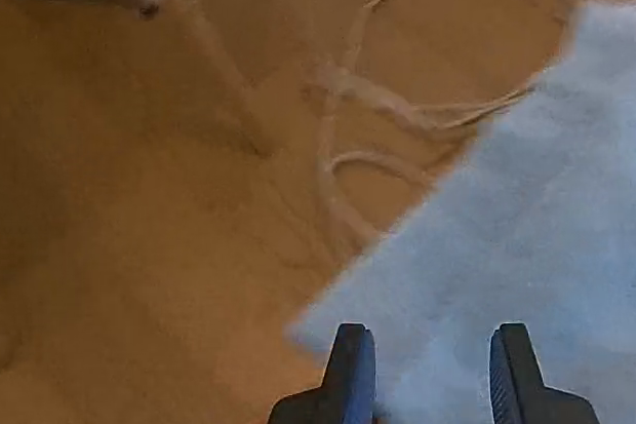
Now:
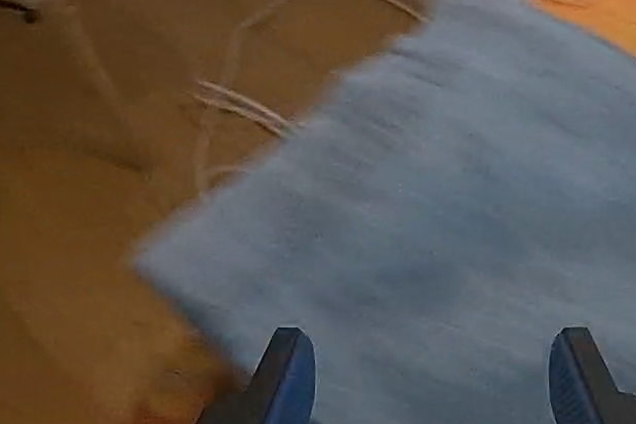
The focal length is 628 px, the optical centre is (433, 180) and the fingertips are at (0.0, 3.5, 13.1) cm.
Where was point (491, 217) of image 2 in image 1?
[633, 268]
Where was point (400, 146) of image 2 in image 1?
[547, 195]
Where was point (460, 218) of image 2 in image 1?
[601, 268]
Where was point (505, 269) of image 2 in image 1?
out of view
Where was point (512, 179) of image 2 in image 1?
out of view
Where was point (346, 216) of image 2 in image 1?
[498, 272]
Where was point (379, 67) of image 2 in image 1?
[526, 109]
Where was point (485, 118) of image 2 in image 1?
[628, 161]
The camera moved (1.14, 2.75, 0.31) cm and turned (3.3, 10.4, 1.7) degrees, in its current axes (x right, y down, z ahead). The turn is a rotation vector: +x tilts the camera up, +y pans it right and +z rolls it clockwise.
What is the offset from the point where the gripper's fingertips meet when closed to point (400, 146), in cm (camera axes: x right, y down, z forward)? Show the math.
In image 1: (547, 195)
Lens distortion: small
With the camera's turn undone = (547, 195) rotated by (-3.3, -10.4, -1.7) degrees = (433, 229)
Parallax in y = 229 - 146 = 83 px
Pixels from centre = 229 - 180 = 49 px
Depth = (focal length * move down - pixels from centre * move ahead) / parallax = (628 * 2.75 - 49 * 0.31) / 83 = (1727 - 15.19) / 83 = 1711.81 / 83 = 20.6 cm
Right of the camera = (x - centre x) * depth / focal length = (400 - 433) * 20.6 / 628 = -1.1 cm
Down from the camera = (y - centre y) * depth / focal length = (146 - 180) * 20.6 / 628 = -1.1 cm
From the fingertips = (right, down, depth) - fingertips = (-1.1, -1.1, 20.6) - (0.0, 3.5, 13.1) = (-1.1, -4.6, 7.5) cm
Between the fingers? no
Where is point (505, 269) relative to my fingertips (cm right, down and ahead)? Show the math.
In image 1: out of view, so can't triangulate
Estimated depth: about 19.3 cm
Right of the camera = (x - centre x) * depth / focal length = (505 - 433) * 19.3 / 628 = 2.2 cm
Down from the camera = (y - centre y) * depth / focal length = (269 - 180) * 19.3 / 628 = 2.7 cm
From the fingertips = (right, down, depth) - fingertips = (2.2, 2.7, 19.3) - (0.0, 3.5, 13.1) = (2.2, -0.8, 6.2) cm
Between the fingers? no
